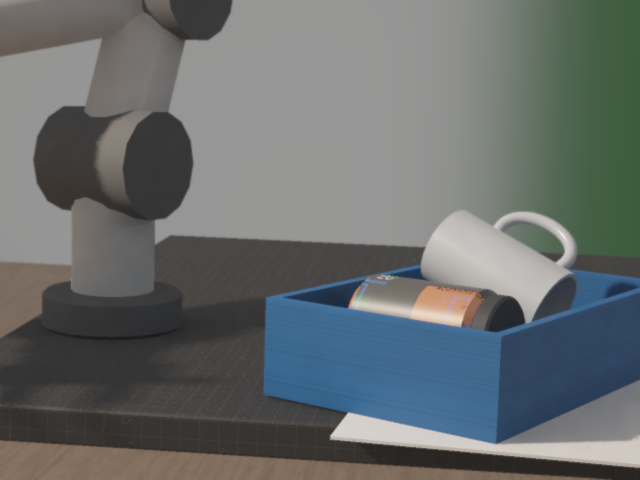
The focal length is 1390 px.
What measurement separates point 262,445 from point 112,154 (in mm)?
343

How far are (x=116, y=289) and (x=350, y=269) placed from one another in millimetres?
468

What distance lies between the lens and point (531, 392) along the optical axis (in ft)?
3.217

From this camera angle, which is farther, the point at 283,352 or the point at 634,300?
the point at 634,300

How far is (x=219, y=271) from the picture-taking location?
1627 mm

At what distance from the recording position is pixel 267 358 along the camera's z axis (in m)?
1.053

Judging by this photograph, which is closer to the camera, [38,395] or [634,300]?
[38,395]

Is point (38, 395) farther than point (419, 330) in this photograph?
Yes

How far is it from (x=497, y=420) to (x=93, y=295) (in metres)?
0.461

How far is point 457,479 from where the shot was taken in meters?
3.168

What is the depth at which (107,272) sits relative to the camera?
125.5 centimetres

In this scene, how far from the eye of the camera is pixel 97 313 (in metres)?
1.232

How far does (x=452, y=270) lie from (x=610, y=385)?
0.153 meters

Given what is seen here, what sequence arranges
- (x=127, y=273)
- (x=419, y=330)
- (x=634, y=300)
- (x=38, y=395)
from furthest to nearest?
(x=127, y=273), (x=634, y=300), (x=38, y=395), (x=419, y=330)

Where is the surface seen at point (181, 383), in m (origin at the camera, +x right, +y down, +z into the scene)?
(-0.109, 0.113, 1.093)

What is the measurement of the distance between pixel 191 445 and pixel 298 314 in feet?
0.407

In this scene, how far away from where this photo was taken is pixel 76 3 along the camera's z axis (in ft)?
3.987

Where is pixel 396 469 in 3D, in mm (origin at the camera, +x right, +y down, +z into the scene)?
(178, 533, 3228)

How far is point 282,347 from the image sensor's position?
104.4 centimetres

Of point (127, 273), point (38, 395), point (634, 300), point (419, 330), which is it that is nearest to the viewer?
point (419, 330)

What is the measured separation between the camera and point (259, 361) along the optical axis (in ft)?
3.859

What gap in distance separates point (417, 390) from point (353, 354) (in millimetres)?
58

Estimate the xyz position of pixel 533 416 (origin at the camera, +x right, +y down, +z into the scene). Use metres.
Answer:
(0.152, 0.125, 0.987)
